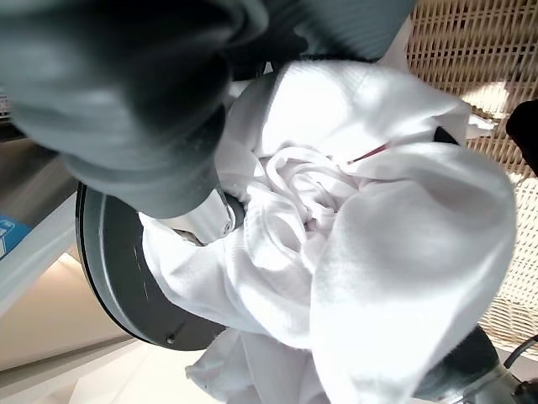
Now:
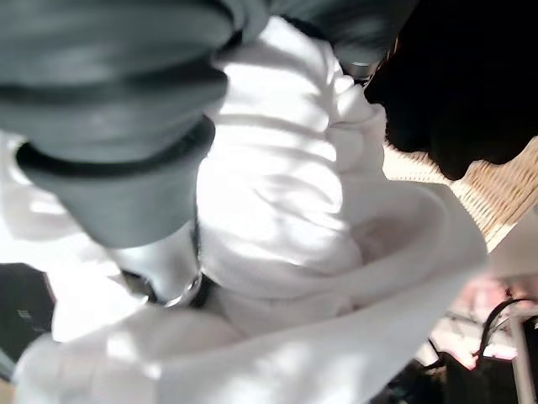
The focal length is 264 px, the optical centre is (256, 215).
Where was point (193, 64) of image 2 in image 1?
on the gripper
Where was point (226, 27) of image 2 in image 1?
on the gripper
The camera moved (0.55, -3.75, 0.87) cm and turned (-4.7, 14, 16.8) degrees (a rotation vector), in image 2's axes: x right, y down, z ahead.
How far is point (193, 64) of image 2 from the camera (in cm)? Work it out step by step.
In image 1: it moves with the camera, so can't triangulate
Depth by eye ≈ 5.7 cm
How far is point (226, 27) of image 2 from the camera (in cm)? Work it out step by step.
In image 1: it moves with the camera, so can't triangulate
Depth by eye ≈ 5.8 cm
